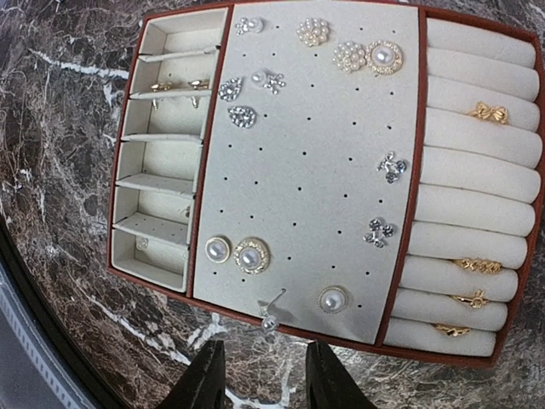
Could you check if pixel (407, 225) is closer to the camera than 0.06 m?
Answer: no
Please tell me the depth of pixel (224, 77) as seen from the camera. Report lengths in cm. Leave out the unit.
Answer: 12.5
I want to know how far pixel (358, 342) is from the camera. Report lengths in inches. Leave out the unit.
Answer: 4.4
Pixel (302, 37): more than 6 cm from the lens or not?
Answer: yes
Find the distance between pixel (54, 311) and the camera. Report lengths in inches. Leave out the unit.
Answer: 8.5
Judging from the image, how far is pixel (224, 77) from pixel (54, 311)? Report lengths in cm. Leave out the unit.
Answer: 25.7
